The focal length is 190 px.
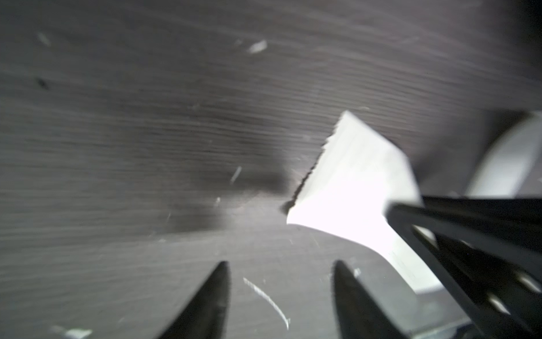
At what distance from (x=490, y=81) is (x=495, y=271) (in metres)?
0.11

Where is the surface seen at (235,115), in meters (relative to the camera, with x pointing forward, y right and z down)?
(0.091, -0.016, -0.024)

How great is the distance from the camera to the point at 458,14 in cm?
9.8

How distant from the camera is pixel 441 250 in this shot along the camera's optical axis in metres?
0.12

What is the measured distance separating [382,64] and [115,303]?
19.4 centimetres

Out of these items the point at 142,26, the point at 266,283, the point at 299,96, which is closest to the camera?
the point at 142,26

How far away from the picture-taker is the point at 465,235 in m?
0.10

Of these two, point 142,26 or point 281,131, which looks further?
point 281,131

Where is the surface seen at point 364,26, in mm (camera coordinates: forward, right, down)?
(89, 45, -65)

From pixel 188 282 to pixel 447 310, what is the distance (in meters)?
0.34

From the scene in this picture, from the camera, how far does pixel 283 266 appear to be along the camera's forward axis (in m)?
0.14

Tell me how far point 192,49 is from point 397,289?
0.26 metres

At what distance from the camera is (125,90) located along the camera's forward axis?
7.8 cm

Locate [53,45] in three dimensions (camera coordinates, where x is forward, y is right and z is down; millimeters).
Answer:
(68, -74, -40)

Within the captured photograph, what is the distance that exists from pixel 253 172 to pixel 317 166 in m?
0.04

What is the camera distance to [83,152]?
83 millimetres

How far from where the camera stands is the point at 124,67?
2.94 inches

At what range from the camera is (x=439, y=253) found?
118 mm

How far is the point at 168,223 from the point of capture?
105mm

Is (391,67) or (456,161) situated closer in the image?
(391,67)

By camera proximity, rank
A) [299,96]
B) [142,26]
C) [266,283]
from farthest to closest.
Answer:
[266,283], [299,96], [142,26]

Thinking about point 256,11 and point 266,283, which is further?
point 266,283

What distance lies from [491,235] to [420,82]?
8.2 centimetres
